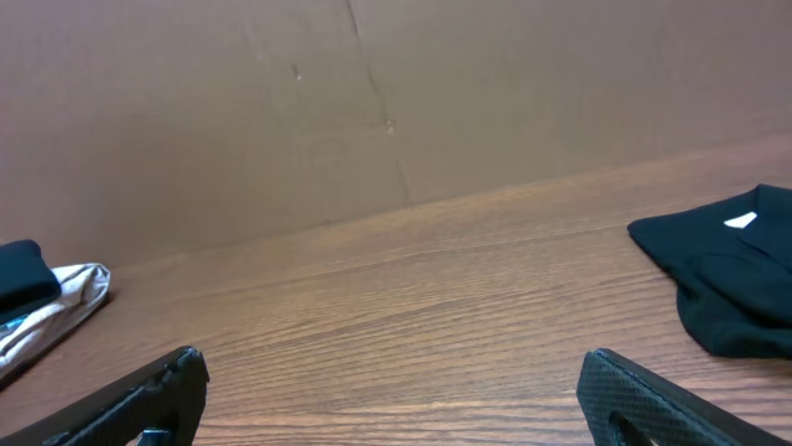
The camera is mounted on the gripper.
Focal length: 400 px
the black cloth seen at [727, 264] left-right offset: right 267 mm
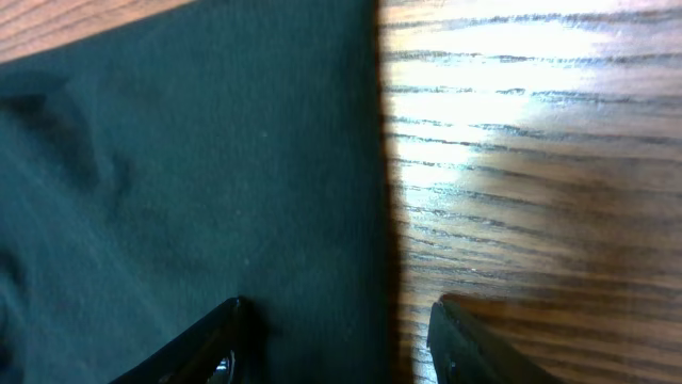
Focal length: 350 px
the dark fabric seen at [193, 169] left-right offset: left 49 mm
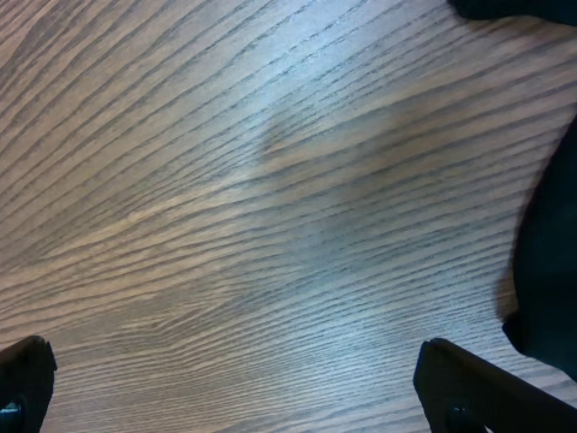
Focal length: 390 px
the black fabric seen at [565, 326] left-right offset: right 150 mm
